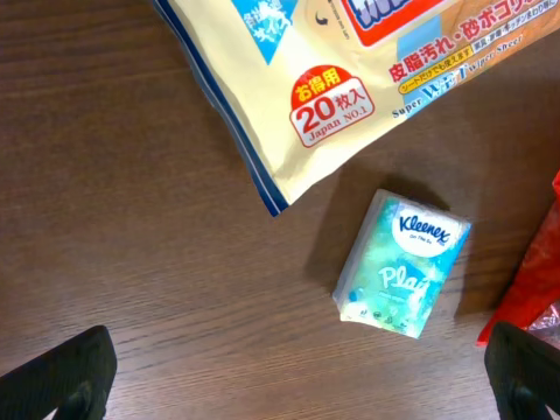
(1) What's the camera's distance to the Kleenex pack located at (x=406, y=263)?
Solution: 0.202 metres
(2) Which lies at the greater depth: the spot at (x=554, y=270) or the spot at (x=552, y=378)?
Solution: the spot at (x=554, y=270)
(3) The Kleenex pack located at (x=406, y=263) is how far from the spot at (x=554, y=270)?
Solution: 0.089 metres
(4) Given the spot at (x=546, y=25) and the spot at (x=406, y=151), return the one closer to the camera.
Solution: the spot at (x=546, y=25)
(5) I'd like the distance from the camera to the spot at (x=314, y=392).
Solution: 0.253 metres
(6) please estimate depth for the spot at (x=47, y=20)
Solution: 0.190 metres
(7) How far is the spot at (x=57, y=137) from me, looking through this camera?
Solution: 0.204 metres
